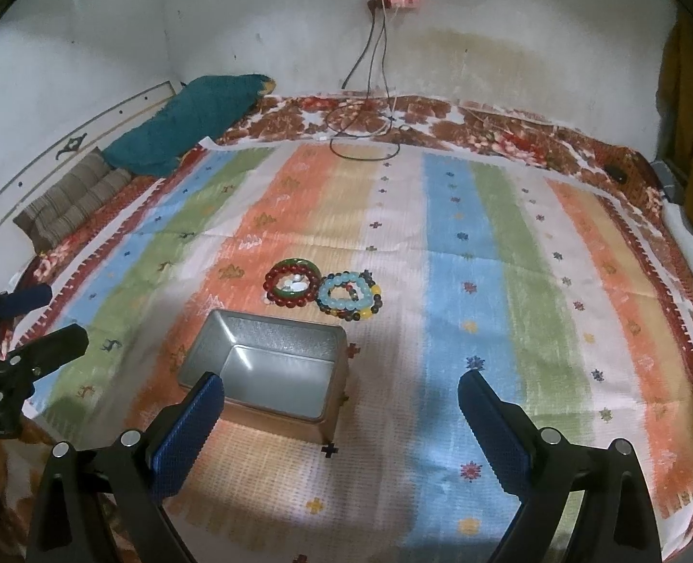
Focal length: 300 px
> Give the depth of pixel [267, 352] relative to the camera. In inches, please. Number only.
12
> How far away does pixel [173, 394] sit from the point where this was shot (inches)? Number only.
11
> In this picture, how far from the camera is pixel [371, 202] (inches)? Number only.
20
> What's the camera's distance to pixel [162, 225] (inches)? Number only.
20
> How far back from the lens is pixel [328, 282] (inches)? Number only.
15
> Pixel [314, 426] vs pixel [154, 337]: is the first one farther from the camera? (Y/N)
N.
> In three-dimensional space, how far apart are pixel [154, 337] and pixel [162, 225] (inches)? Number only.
11
